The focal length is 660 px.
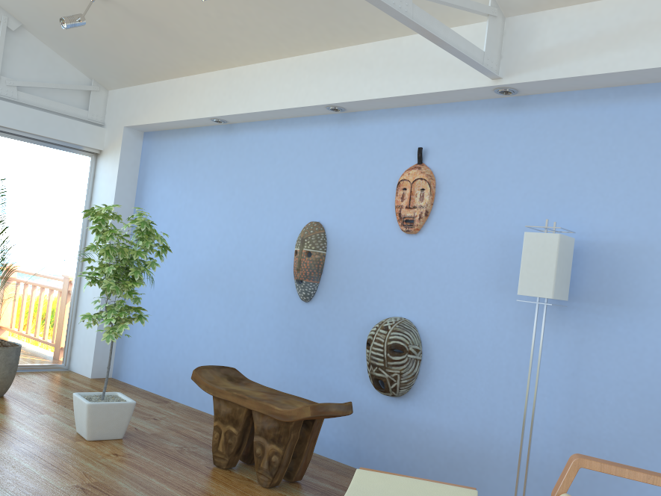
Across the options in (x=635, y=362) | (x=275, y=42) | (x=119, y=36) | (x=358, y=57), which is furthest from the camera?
(x=119, y=36)

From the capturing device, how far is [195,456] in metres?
3.81

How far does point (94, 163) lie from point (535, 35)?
422 centimetres

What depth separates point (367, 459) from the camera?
154 inches

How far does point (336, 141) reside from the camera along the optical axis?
14.3 feet

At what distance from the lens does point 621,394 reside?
3.00 m

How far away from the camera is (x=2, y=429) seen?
390cm

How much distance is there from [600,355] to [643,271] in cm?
44

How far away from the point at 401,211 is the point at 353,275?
531mm

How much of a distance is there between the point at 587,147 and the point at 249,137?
8.41 feet

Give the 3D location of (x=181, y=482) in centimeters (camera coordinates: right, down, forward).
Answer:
(-75, 119, 334)

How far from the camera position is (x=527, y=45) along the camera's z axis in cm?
330

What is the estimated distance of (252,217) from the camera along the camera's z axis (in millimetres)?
4852

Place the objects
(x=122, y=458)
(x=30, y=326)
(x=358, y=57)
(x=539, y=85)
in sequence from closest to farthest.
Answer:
(x=539, y=85), (x=122, y=458), (x=358, y=57), (x=30, y=326)

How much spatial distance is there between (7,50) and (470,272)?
4242 millimetres

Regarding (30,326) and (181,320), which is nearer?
(181,320)

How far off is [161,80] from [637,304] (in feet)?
13.4

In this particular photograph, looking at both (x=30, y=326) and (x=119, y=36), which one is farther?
(x=30, y=326)

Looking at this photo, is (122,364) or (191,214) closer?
(191,214)

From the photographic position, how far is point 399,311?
3875 millimetres

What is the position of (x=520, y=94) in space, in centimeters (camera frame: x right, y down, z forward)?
(100, -81, 349)

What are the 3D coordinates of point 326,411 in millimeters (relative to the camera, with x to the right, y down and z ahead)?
(-18, 805, 3239)

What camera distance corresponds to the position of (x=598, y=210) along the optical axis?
10.4ft
